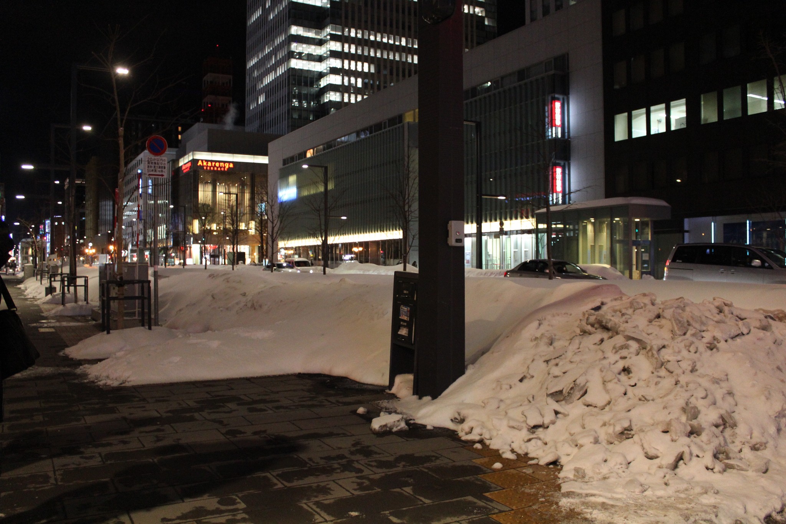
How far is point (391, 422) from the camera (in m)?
6.773
